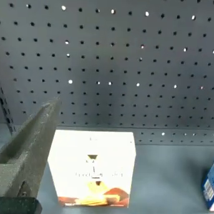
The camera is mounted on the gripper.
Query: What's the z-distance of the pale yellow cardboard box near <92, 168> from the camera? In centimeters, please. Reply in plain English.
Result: About 29.0 cm.
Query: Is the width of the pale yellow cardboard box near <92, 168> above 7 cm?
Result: Yes.
